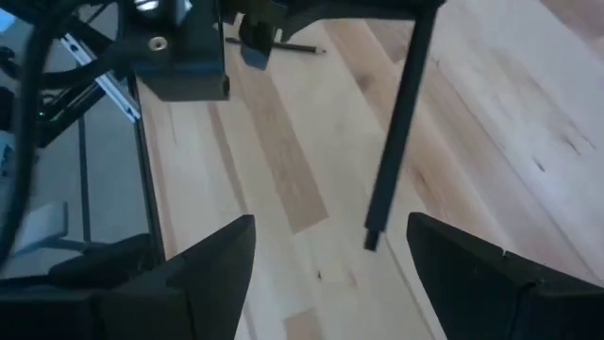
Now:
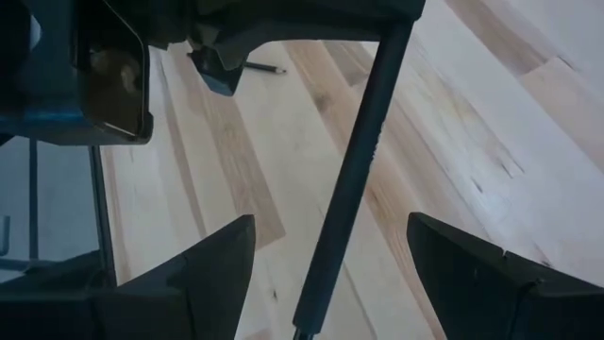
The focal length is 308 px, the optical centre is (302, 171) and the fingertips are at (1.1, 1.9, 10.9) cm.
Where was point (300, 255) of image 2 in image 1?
[346, 235]
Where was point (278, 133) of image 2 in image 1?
[320, 115]
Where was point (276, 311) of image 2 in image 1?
[320, 290]
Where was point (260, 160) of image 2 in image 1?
[301, 142]
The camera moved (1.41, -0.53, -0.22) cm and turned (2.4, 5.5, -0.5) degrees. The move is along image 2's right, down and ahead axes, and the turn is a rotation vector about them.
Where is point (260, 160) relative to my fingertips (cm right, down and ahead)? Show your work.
Match in image 1: (301, 142)
Lens distortion: small
Without the rotation = (301, 142) rotated by (-2.4, -5.5, 0.5) degrees = (272, 155)
Parallax in x = 272 − 260 = 12 px
Pixels from centre = 272 − 302 = -30 px
Depth = (focal length × move right − pixels from centre × move ahead) / parallax = (308 × 1.41 − (-30) × (-0.22)) / 12 = (434.28 − 6.6) / 12 = 427.68 / 12 = 35.6 cm
Right of the camera = (x − centre x) × depth / focal length = (260 − 302) × 35.6 / 308 = -4.9 cm
Down from the camera = (y − centre y) × depth / focal length = (160 − 171) × 35.6 / 308 = -1.3 cm
From the fingertips = (right, down, depth) − fingertips = (-4.9, -1.3, 35.6) − (1.1, 1.9, 10.9) = (-6.0, -3.2, 24.7) cm
Would the fingertips close on that exact spot? no
